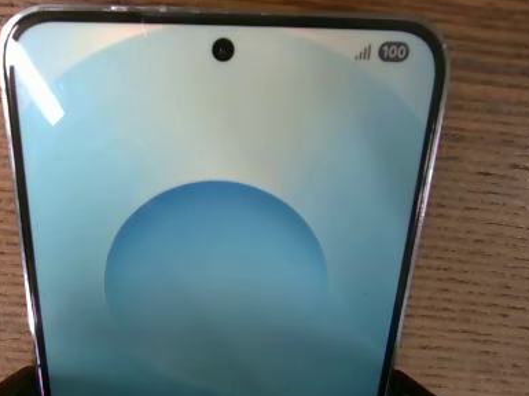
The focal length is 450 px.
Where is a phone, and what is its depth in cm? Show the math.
Pixel: (224, 134)
Endpoints: (22, 243), (415, 243)
Apparent span = 415 − 22 = 393 px
Actual span ≈ 7.1 cm
Distance = focal length × actual span ÷ apparent span = 450 × 7.1 ÷ 393 = 8.1 cm
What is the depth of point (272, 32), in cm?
6.9
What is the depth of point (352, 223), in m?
0.079
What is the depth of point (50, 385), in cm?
8.8
